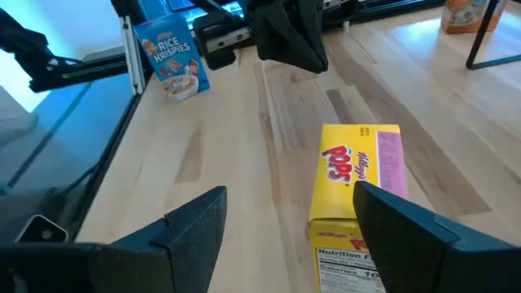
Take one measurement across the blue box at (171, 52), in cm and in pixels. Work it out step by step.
Real size ≈ 12.4 cm
Endpoints: (157, 18), (190, 95)
Size in pixels = √((190 − 157)² + (95 − 18)²) = 84 px
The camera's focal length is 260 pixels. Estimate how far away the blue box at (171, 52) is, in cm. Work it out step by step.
Distance = focal length × real size ÷ size in pixels = 260 × 12.4 ÷ 84 = 38.4 cm
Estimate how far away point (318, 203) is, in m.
0.124
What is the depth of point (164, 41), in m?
0.389
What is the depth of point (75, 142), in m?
0.418
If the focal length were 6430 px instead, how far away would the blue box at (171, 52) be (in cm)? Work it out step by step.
Distance = focal length × real size ÷ size in pixels = 6430 × 12.4 ÷ 84 = 949.2 cm
